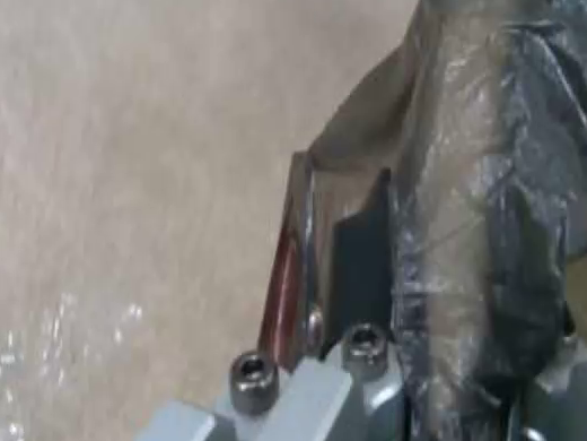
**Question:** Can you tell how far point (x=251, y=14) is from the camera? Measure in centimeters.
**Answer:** 44

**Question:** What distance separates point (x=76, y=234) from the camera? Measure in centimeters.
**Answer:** 35

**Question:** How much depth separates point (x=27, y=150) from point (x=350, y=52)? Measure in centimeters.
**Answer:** 9

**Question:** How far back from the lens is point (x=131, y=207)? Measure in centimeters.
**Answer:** 37

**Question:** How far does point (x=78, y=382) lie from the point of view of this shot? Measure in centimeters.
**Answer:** 32

